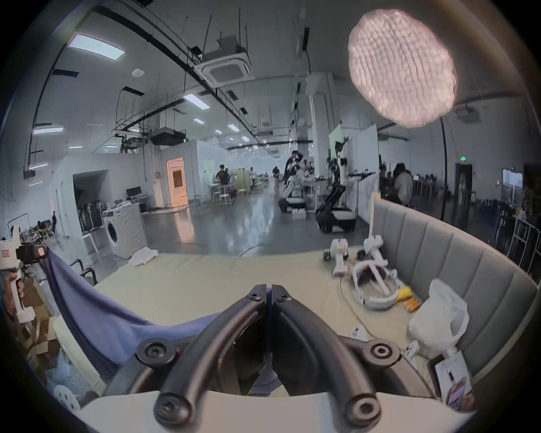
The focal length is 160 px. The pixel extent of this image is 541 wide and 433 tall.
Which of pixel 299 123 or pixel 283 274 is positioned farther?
pixel 299 123

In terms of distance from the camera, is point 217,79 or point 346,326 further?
point 217,79

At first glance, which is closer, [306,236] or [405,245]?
[405,245]

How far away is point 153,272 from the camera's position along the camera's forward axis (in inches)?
34.29

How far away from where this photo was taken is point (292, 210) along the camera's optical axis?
3.919 m

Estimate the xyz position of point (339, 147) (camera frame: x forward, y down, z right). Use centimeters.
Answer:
(234.6, -115.8, 114.9)

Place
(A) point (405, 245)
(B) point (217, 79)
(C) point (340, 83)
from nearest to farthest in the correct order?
(A) point (405, 245), (B) point (217, 79), (C) point (340, 83)

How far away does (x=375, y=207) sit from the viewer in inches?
36.52

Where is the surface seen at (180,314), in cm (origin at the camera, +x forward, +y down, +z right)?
(55.7, 44.1, -40.7)

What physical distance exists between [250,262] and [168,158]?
7.853 metres

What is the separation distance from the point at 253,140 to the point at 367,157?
19.479 feet

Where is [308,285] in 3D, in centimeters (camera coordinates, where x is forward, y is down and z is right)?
(74.8, 35.0, 19.4)

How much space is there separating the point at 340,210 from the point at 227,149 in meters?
6.339

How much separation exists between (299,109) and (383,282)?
764.7cm

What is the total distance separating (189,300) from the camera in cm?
65.7

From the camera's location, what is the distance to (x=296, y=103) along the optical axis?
6.024 metres

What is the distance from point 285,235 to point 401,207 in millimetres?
2076

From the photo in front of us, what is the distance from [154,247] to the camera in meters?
2.401

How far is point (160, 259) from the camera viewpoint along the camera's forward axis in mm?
1064

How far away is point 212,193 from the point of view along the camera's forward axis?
6.618m

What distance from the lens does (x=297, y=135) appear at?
6634mm

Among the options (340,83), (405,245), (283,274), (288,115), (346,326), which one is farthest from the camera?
(288,115)

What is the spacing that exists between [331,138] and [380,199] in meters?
3.670
